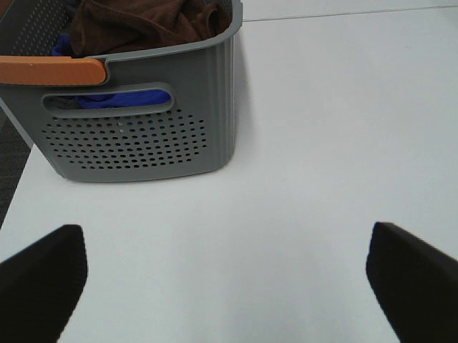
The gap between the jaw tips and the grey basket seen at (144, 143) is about 279 millimeters.
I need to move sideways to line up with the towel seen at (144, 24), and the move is 96 millimeters to the left.
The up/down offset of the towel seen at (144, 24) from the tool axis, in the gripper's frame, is 69 millimeters up.
